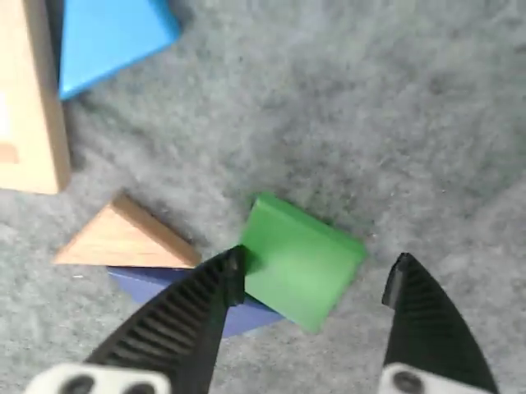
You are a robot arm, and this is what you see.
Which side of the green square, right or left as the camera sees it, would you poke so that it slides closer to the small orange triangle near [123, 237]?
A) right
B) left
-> A) right
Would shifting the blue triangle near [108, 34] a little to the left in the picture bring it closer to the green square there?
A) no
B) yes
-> A) no
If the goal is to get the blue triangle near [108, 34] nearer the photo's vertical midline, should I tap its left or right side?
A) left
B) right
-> A) left
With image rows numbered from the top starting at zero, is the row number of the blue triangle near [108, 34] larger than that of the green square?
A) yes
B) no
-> B) no
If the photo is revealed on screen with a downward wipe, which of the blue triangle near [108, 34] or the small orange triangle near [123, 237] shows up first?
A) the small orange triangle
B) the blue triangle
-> B) the blue triangle
